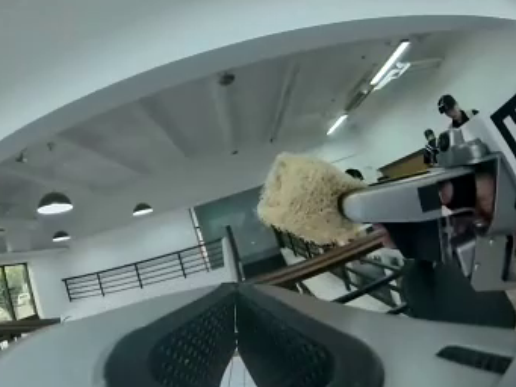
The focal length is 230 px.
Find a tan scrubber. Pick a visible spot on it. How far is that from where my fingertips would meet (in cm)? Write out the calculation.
Where the fingertips would meet: at (248, 277), depth ≈ 11.0 cm
Tan scrubber: at (304, 188), depth ≈ 19.1 cm
Ahead = object depth - fingertip depth = 19.1 - 11.0 = 8.1 cm
Right of the fingertips ≈ 5.4 cm
Down from the fingertips ≈ -4.0 cm
Total distance = √(ahead² + right² + down²) = √(8.1² + 5.4² + (-4.0)²) = 10.5 cm
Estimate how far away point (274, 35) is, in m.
1.168
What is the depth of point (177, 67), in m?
1.189
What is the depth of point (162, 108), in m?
3.830
